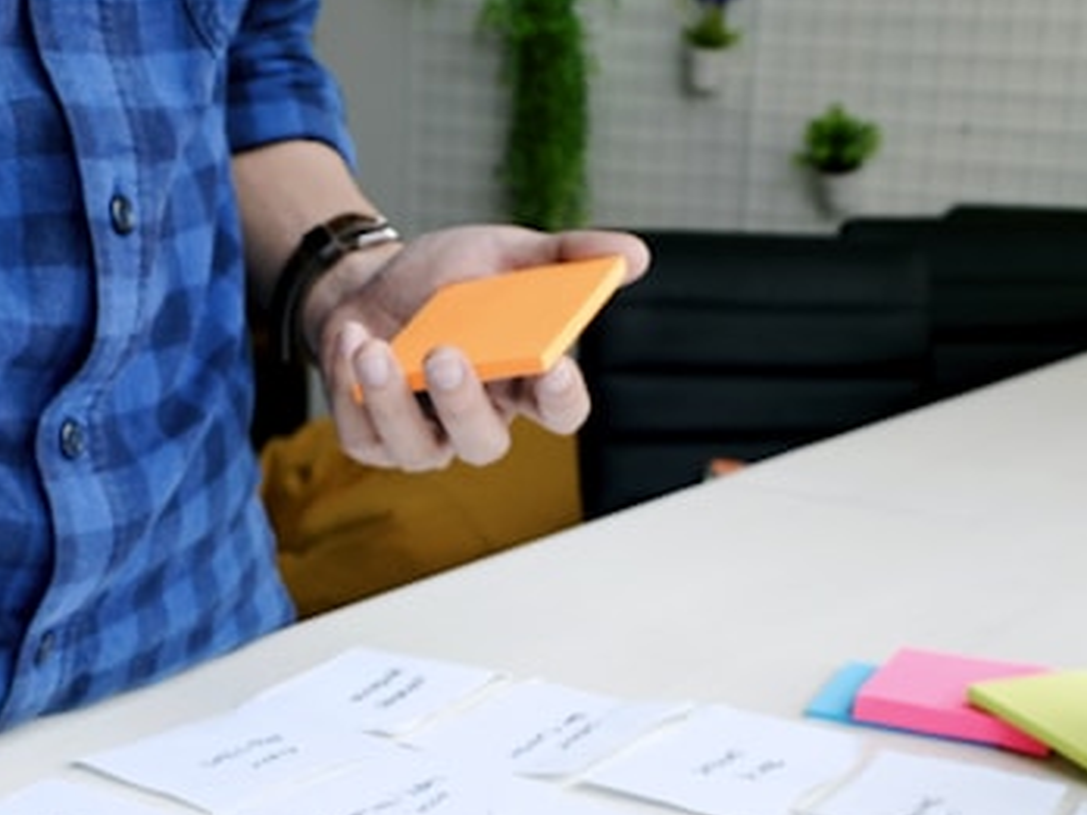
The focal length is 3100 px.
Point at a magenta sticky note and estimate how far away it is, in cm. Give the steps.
Pixel: (941, 697)
Edges: (863, 685), (1047, 747)
Size in pixels = sqrt((1047 - 863)**2 + (747 - 685)**2) = 194 px
True size ~ 7.1 cm
Distance = focal length * true size / size in pixels = 3100 * 7.1 / 194 = 113.5 cm
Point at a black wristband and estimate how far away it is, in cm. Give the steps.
Pixel: (317, 270)
Edges: (273, 335), (360, 217)
Size in pixels = sqrt((360 - 273)**2 + (335 - 217)**2) = 147 px
True size ~ 6.0 cm
Distance = focal length * true size / size in pixels = 3100 * 6.0 / 147 = 126.5 cm
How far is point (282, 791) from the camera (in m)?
1.038
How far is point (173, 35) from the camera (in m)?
1.138
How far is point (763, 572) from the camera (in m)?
1.309
